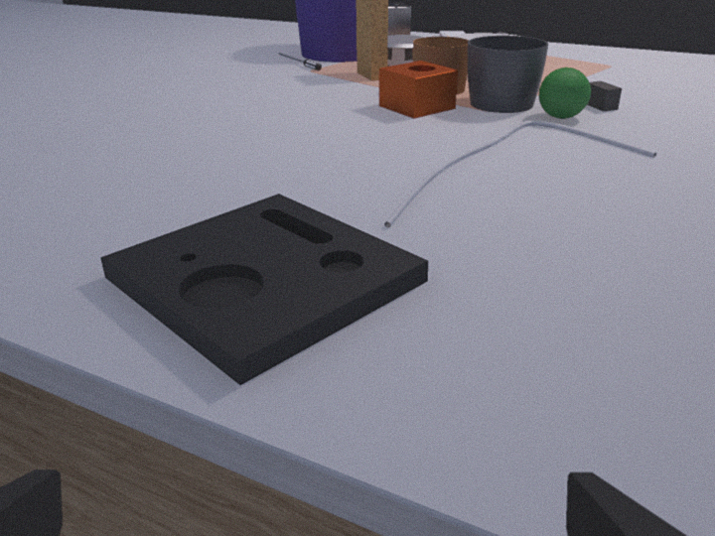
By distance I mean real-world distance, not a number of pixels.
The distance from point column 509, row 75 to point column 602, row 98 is 121 millimetres.
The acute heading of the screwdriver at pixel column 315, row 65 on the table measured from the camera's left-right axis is 55°.
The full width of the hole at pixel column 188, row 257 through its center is 12 millimetres.
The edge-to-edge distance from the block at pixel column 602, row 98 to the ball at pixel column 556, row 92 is 32 millimetres.
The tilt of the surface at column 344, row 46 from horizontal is 86°.
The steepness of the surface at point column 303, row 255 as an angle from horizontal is 0°.
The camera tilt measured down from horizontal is 30°.
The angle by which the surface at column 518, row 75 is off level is 85°.
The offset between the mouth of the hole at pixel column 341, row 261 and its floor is 9 millimetres.
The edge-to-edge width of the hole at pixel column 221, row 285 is 53 millimetres.
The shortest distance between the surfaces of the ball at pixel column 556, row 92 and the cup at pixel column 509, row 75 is 10 millimetres.
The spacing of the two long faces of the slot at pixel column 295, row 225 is 18 millimetres.
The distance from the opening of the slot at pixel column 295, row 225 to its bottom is 14 millimetres.
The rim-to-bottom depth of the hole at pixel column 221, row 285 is 10 millimetres.
